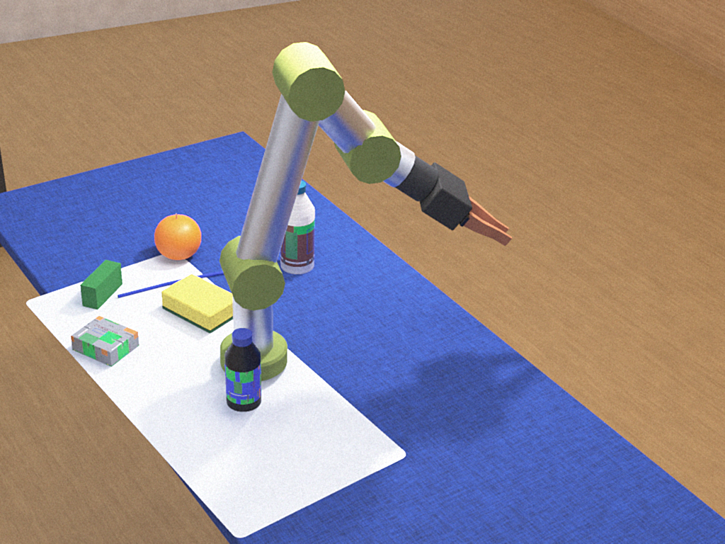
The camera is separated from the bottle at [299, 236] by 2.13m.
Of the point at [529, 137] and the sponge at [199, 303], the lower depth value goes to the sponge at [199, 303].
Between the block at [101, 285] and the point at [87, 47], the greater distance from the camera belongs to the point at [87, 47].
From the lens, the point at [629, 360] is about 3.40m away.
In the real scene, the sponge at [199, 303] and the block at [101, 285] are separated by 0.18m, point to point.
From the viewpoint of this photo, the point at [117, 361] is 1.94m away.
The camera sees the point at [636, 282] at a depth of 3.74m.
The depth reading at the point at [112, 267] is 2.09m.
